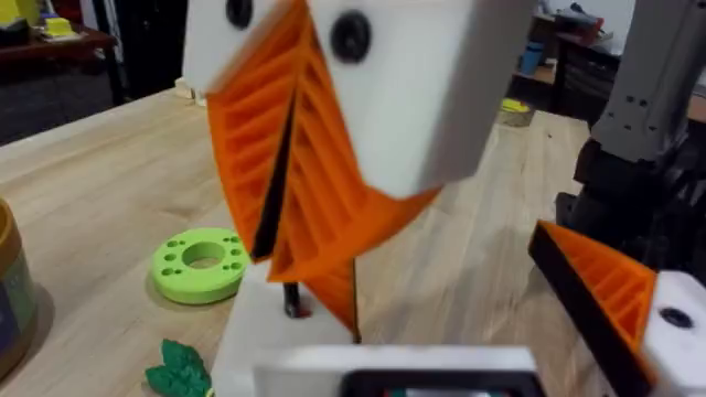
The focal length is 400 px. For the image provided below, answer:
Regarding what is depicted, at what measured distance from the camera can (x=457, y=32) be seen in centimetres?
7.6

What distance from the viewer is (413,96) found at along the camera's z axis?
0.082m

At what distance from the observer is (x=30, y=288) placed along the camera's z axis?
0.290 m

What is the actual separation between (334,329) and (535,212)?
0.479 m

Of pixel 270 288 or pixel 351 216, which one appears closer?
pixel 351 216

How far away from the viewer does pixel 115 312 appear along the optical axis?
0.332 meters

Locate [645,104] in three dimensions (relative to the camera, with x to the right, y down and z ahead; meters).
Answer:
(0.264, -0.088, 0.358)

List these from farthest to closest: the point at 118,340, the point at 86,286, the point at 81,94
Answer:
the point at 81,94
the point at 86,286
the point at 118,340

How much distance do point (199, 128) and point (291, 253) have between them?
0.567 m

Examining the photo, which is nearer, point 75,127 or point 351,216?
point 351,216

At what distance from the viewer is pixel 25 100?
263.4cm

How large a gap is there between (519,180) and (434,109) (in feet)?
1.883

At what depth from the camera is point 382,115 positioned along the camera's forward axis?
0.288 feet

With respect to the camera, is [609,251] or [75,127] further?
[75,127]

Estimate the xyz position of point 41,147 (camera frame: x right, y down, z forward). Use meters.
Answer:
(-0.413, -0.074, 0.537)

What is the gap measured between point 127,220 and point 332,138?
1.313 ft

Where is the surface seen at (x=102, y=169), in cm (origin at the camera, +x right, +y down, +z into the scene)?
(-31.4, -4.2, 50.9)

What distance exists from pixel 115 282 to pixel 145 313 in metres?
0.050

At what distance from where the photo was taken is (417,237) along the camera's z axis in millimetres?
460

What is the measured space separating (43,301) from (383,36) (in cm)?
38.1

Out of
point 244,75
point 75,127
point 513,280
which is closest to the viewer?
point 244,75

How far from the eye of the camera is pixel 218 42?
0.126m

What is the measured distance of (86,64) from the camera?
10.976 ft
